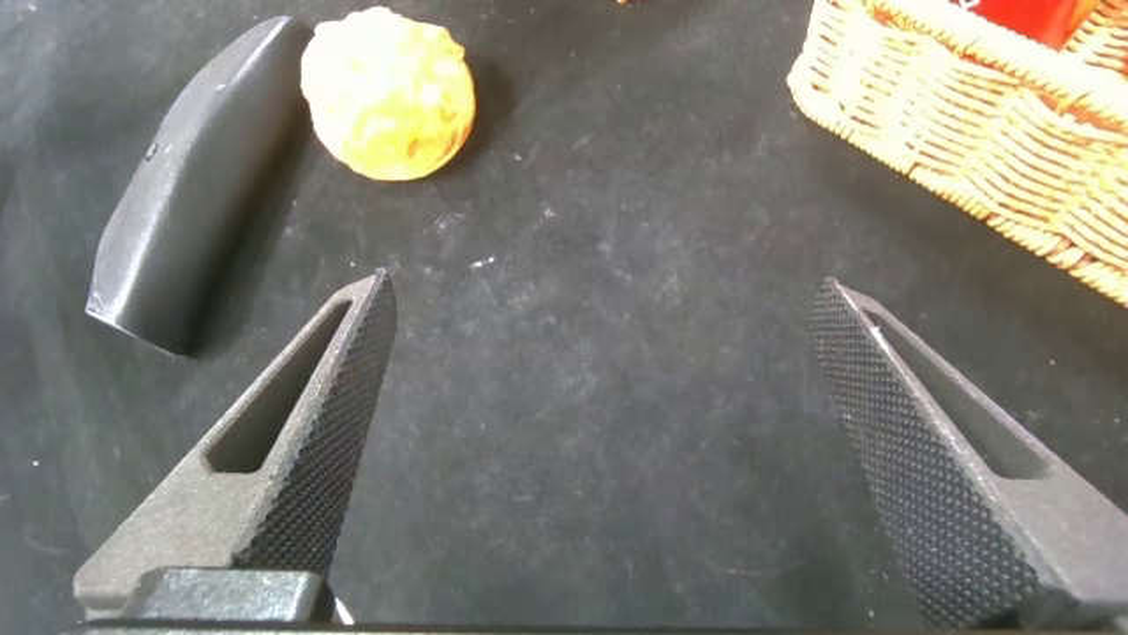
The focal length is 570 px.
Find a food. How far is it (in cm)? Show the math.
Position in the image: (385, 73)
Endpoints: (312, 117), (467, 70)
Apparent span = √((467 − 312)² + (117 − 70)²) = 162 px
Physical span ≈ 7.2 cm
Depth = focal length × physical span / apparent span = 570 × 7.2 / 162 = 25.3 cm
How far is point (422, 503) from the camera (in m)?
0.22
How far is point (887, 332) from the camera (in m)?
0.11
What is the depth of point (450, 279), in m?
0.25
